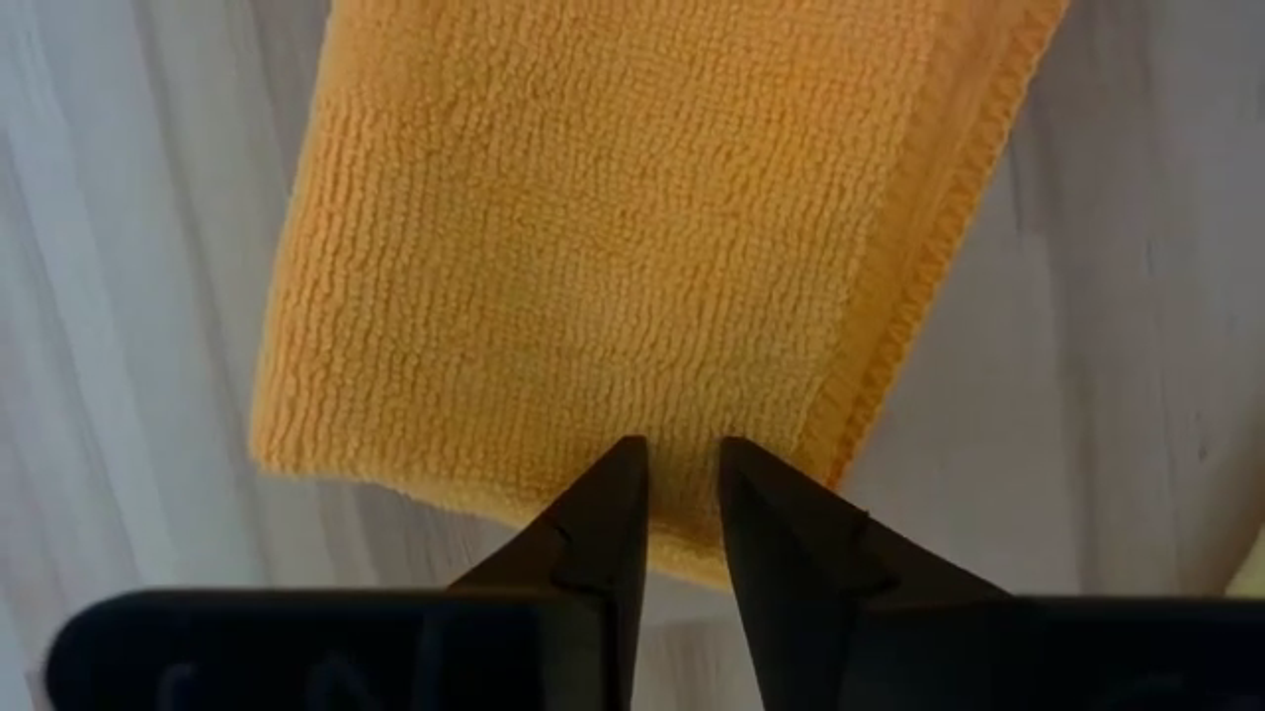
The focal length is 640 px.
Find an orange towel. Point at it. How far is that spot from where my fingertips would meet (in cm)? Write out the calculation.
Where the fingertips would meet: at (696, 474), depth ≈ 11.0 cm
Orange towel: at (615, 237), depth ≈ 10.5 cm
Forward = object depth − fingertip depth = 10.5 − 11.0 = -0.5 cm
Right of the fingertips ≈ -1.4 cm
Down from the fingertips ≈ -3.9 cm
Distance = √(forward² + right² + down²) = √((-0.5)² + (-1.4)² + (-3.9)²) = 4.2 cm
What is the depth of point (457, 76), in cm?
9.9
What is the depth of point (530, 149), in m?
0.103
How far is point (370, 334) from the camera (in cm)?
10.3
